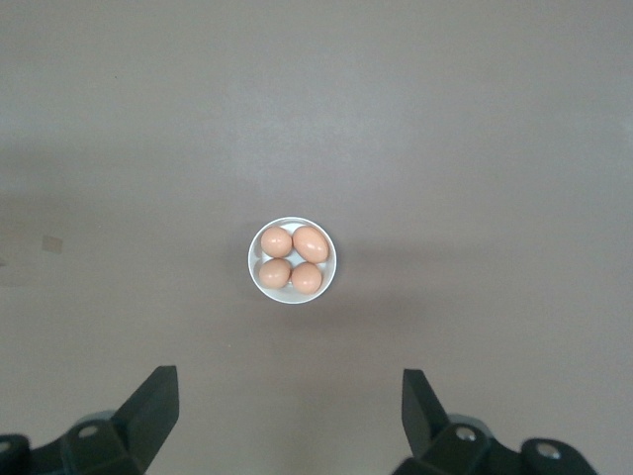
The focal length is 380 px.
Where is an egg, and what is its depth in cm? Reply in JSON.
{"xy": [309, 241], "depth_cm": 51.4}
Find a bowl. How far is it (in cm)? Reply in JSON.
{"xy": [287, 294], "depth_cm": 53.0}
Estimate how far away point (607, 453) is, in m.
0.600
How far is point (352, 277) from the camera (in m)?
0.566
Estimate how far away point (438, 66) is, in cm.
52.1
